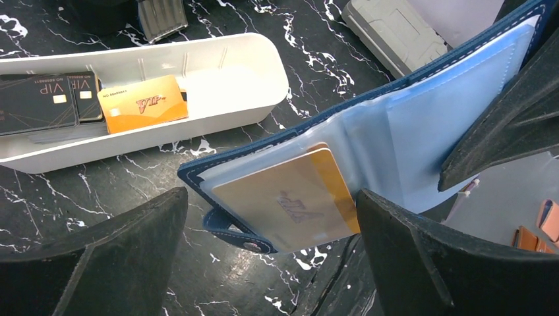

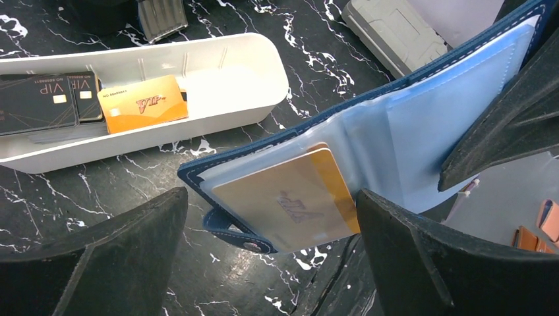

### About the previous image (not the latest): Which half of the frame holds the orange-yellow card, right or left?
left

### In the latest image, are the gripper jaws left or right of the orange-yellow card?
right

